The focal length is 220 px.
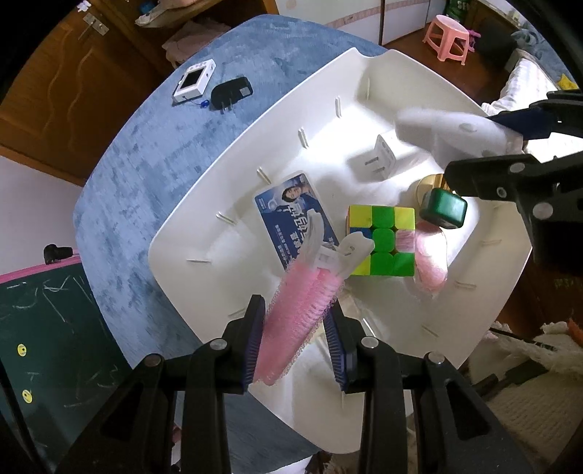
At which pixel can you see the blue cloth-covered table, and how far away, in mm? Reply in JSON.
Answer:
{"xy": [153, 152], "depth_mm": 282}

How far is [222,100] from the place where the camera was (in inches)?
9.90

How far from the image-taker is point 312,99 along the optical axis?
17.5cm

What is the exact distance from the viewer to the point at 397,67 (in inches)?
6.13

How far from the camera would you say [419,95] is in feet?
0.55

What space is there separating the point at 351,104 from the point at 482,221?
20.6cm

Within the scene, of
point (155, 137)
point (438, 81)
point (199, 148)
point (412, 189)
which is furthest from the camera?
point (155, 137)

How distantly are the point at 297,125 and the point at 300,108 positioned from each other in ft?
0.07

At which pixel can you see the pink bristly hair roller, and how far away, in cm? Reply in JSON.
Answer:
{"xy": [298, 313], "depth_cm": 9.8}

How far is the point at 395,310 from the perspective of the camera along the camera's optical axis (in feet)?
0.64

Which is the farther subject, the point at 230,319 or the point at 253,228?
the point at 253,228

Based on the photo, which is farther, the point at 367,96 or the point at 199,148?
the point at 199,148

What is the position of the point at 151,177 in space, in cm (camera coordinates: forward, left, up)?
(27.5, 21.0, 9.9)

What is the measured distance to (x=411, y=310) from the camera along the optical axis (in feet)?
0.63

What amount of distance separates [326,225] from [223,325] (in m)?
0.12

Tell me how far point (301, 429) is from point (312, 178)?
0.752 ft

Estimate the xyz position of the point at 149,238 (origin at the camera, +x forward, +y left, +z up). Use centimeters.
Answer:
(26.1, 19.4, 0.8)

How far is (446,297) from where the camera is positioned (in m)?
0.18

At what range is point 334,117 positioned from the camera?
0.22m

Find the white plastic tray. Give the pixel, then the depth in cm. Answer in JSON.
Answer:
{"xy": [204, 222], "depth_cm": 19.7}
